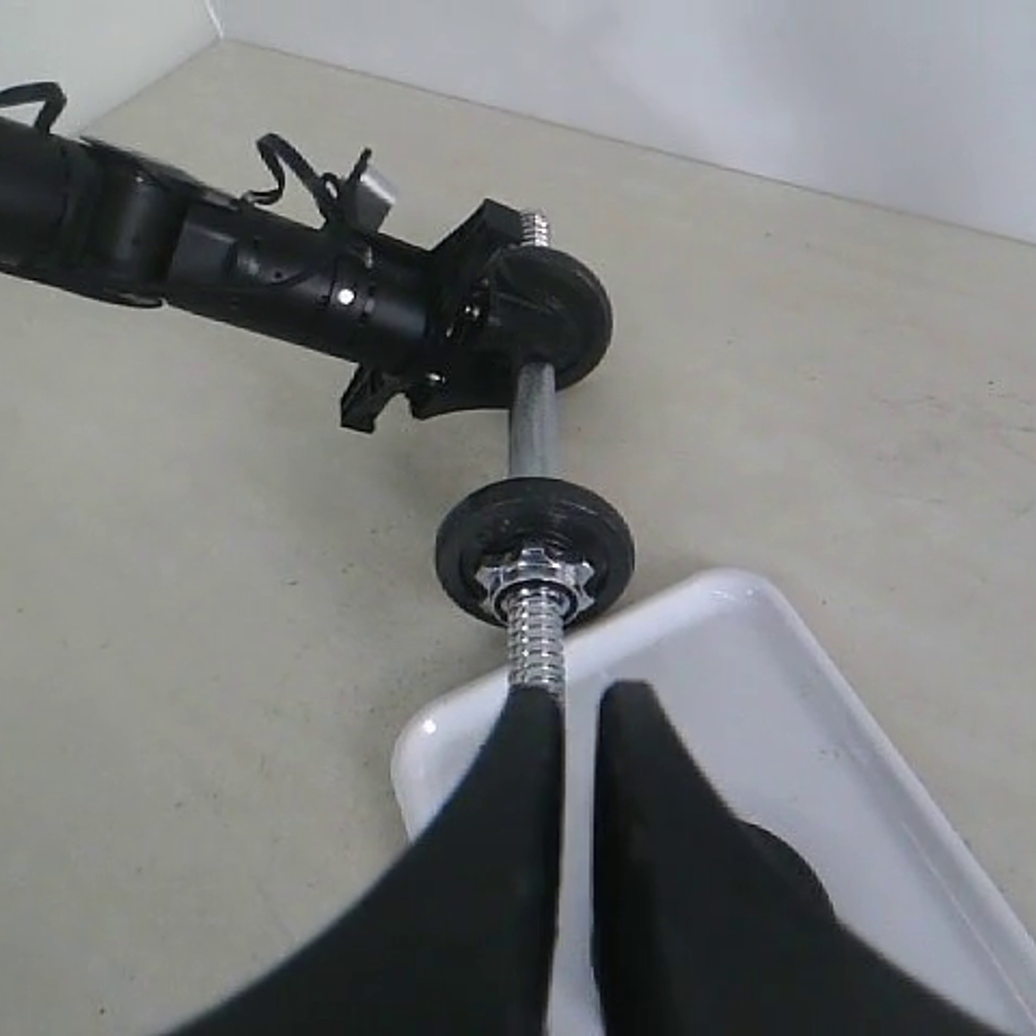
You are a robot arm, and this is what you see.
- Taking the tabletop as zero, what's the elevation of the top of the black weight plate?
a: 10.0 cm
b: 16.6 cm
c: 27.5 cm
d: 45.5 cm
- a
